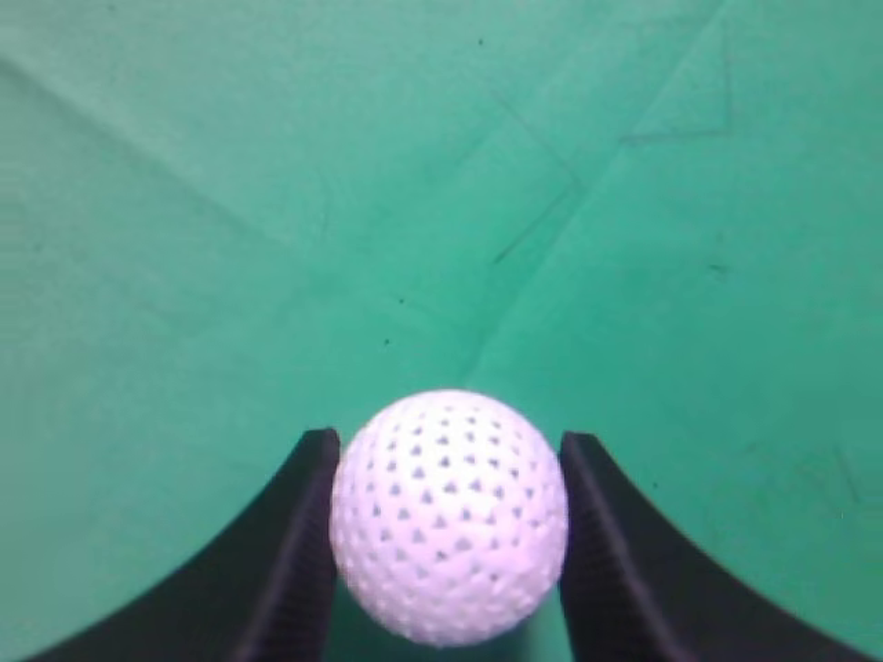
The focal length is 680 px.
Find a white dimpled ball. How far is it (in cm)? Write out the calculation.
Position in the image: (451, 517)
Edge pixels: (331, 517), (567, 517)
Size in pixels = 567 - 331 = 236 px
Actual size ≈ 3.5 cm
Depth = focal length × actual size / size in pixels = 680 × 3.5 / 236 = 10.1 cm
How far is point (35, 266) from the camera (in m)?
0.159
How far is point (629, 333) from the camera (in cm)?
17.8
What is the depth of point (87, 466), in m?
0.161
